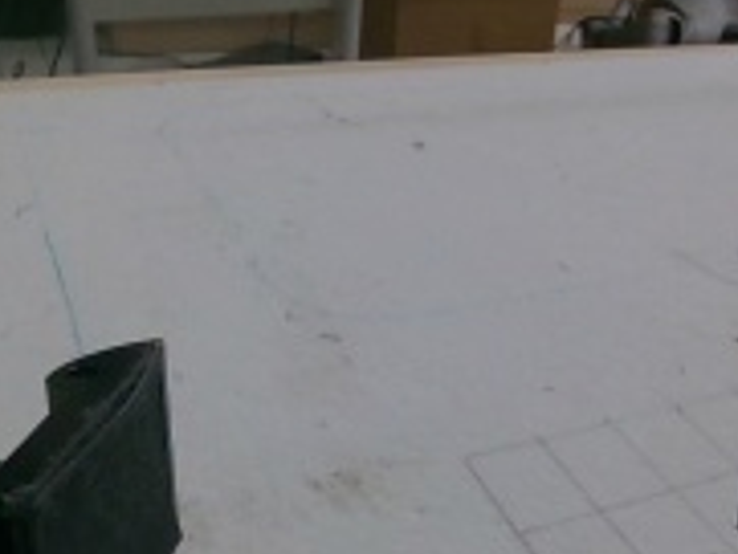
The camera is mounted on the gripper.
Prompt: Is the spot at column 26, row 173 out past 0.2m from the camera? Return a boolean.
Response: true

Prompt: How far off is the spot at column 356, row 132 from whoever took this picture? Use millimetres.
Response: 369mm

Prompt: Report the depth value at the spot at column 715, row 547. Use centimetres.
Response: 18cm

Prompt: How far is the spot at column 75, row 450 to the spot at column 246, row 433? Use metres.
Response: 0.13m

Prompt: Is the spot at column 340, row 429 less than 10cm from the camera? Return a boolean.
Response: false

